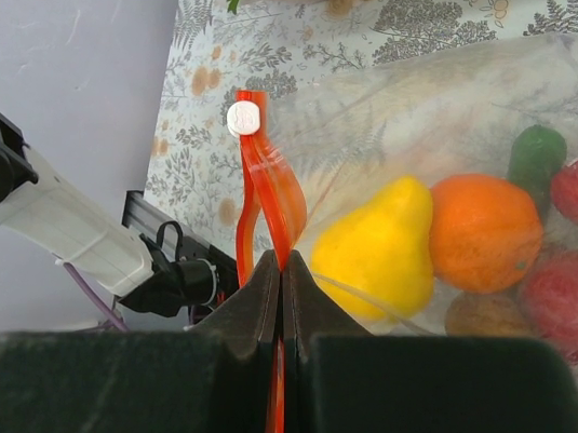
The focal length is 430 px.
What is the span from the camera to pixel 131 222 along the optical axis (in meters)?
0.821

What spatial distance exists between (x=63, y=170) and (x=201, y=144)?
0.268m

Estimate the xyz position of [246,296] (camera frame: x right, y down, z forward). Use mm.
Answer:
(-10, 19, 100)

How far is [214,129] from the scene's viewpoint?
2.042 ft

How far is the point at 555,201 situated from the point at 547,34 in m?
0.143

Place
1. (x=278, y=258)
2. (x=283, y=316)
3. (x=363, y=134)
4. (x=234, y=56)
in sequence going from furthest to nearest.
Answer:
(x=234, y=56)
(x=363, y=134)
(x=278, y=258)
(x=283, y=316)

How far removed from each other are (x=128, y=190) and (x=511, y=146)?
0.693 m

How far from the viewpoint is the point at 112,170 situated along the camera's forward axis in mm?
782

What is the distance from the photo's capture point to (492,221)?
9.46 inches

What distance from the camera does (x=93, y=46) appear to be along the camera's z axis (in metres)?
0.689

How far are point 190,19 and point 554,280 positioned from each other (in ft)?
2.124

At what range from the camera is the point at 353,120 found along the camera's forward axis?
0.425 meters

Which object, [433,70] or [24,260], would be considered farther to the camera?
[24,260]

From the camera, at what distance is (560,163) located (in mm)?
275

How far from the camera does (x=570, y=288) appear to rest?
0.240 m

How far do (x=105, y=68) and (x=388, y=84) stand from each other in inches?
20.73

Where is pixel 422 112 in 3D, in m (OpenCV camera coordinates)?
(0.118, -0.091, 0.371)

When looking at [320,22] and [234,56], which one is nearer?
[320,22]

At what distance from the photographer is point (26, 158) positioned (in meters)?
0.342

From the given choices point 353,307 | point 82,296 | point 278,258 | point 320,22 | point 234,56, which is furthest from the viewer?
point 82,296

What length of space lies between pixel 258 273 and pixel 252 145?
45 millimetres

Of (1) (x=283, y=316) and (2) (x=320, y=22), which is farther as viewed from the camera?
(2) (x=320, y=22)

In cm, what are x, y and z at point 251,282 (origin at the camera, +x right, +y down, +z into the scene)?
(-1.0, 1.7, 11.0)
